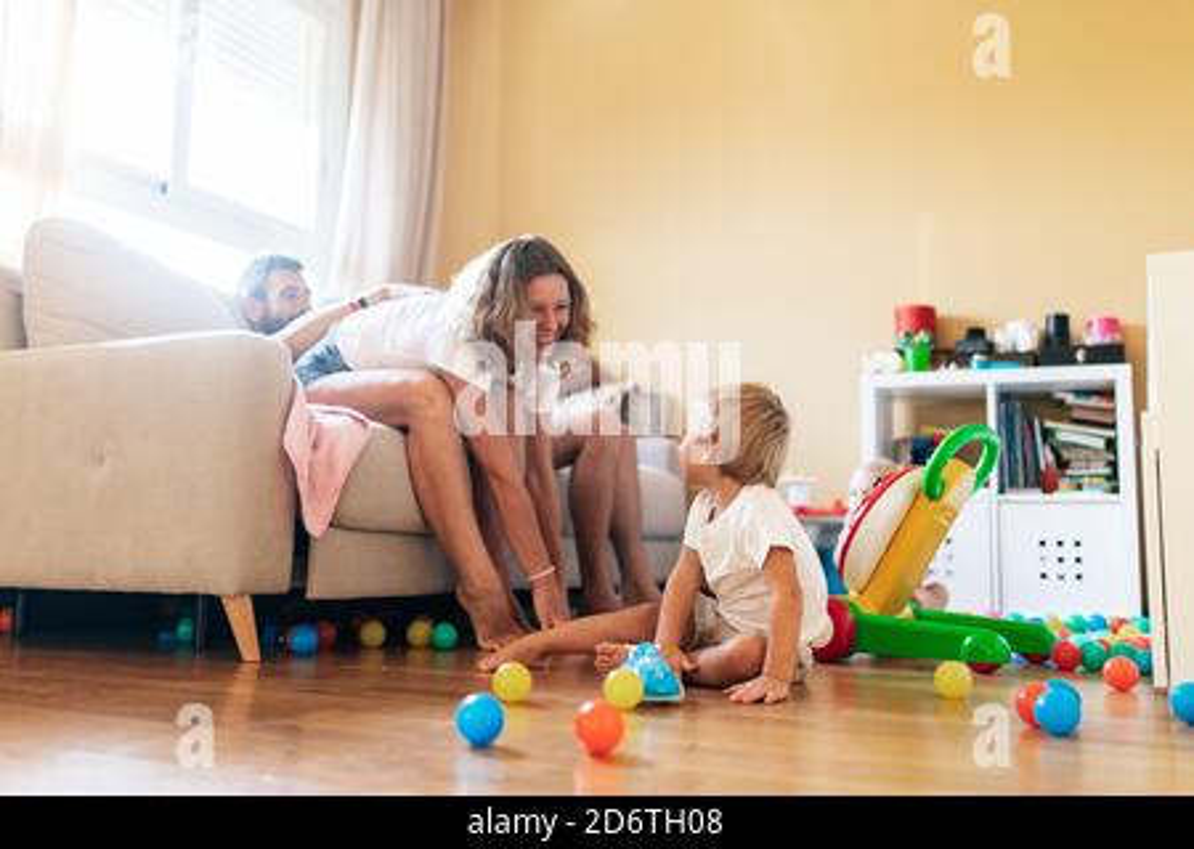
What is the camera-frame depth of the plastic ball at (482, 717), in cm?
100.6
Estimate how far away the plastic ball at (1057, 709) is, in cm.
110.8
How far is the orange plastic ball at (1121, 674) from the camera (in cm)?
148.3
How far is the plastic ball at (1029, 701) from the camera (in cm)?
115.7
